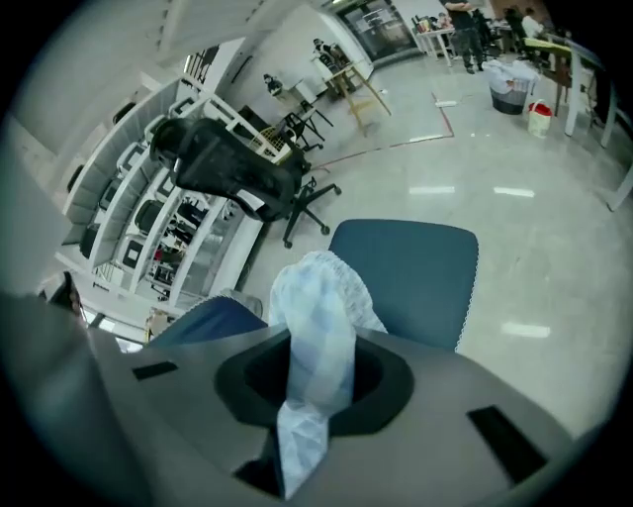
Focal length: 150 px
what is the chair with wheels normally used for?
it's for sitting on, usually at a desk.
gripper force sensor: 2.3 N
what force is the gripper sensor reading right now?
2.3 N
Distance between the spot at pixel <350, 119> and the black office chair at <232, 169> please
2139 mm
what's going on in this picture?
a fisheye view of a workshop-like room with a light blue and white cloth in front of a dark gripper, chairs, white shelves and a few people in the background.
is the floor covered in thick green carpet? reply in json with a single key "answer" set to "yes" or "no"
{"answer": "no"}
